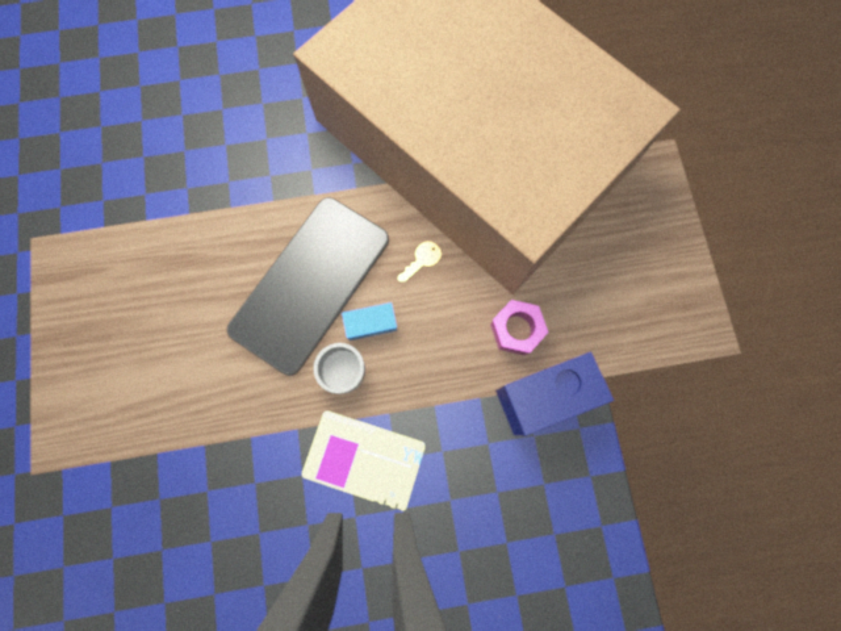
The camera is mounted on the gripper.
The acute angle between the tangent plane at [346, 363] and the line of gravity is 90 deg.
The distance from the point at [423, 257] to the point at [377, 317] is 7 centimetres.
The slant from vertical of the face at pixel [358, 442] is 90 deg.
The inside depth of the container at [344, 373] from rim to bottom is 2 centimetres.
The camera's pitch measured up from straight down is 13 deg.
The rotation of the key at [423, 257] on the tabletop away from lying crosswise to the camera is 34 deg.
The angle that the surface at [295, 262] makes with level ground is 0 deg.
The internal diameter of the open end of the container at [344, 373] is 3 centimetres.
